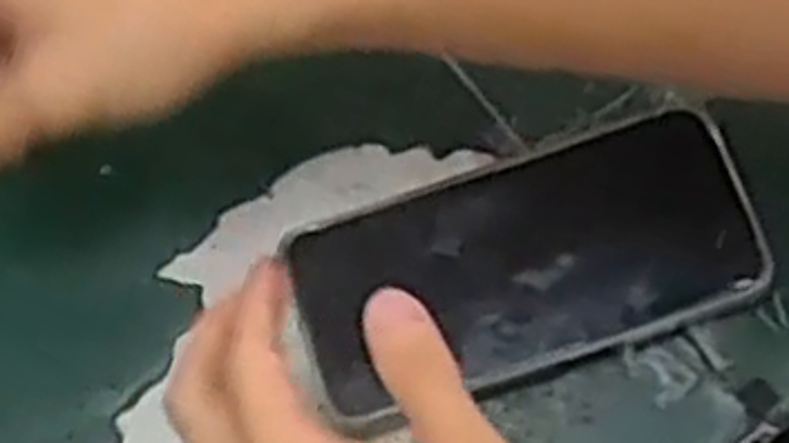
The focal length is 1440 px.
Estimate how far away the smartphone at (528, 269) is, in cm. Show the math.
Edges: (304, 347), (747, 194)
Physical size across the line of sight: about 17.1 cm
Apparent size = sqrt((747 - 304)^2 + (347 - 194)^2) = 469 px
Depth = focal length * physical size / apparent size = 1440 * 17.1 / 469 = 52.5 cm
